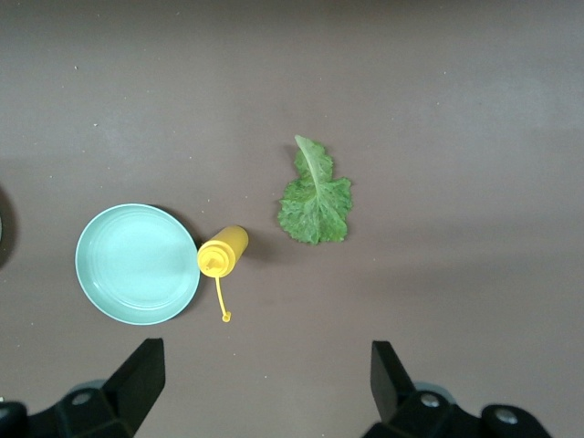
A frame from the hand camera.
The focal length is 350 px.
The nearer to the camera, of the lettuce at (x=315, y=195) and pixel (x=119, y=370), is pixel (x=119, y=370).
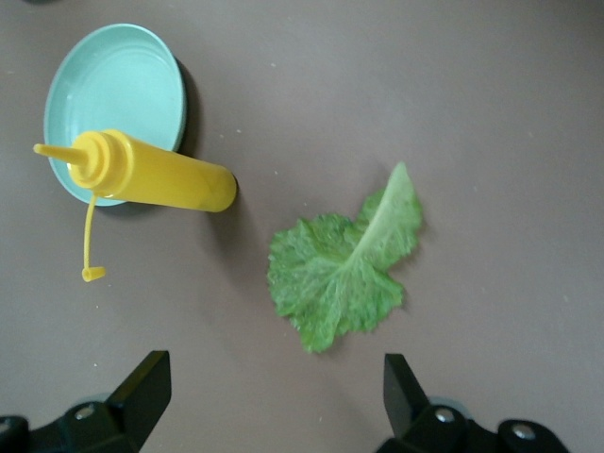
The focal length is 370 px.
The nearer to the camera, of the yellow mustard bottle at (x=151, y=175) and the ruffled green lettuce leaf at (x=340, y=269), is the yellow mustard bottle.
